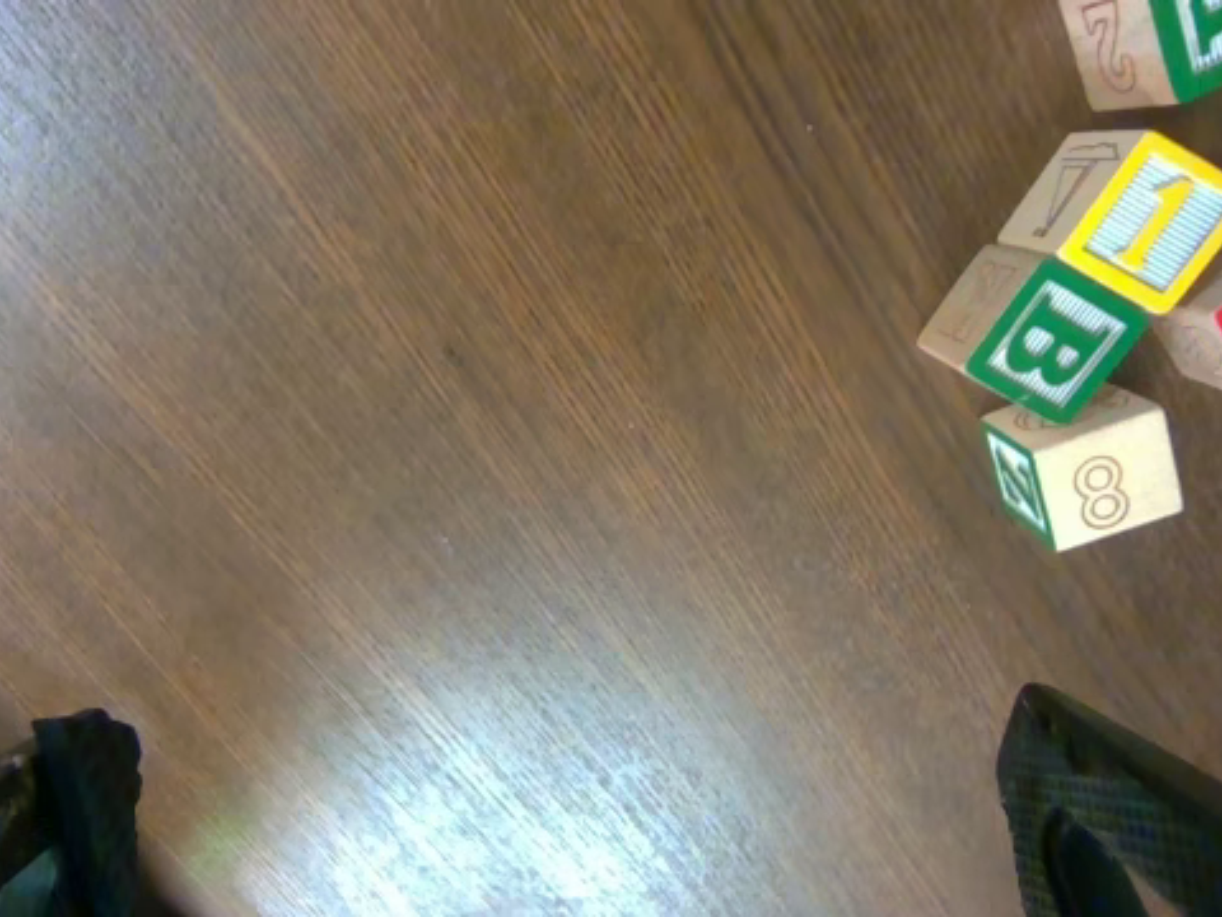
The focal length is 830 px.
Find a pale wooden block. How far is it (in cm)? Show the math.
Position in the image: (1004, 268)
Endpoints: (939, 358), (1013, 251)
Apparent size = sqrt((1013 - 939)**2 + (358 - 251)**2) = 130 px
Actual size ~ 3.0 cm
Depth = focal length * actual size / apparent size = 830 * 3.0 / 130 = 19.2 cm
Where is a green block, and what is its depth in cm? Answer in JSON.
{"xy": [1065, 332], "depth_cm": 18.7}
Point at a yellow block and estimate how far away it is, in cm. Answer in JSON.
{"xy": [1172, 205], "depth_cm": 17.6}
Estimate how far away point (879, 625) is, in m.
0.248
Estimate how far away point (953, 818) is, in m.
0.271
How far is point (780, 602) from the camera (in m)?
0.248
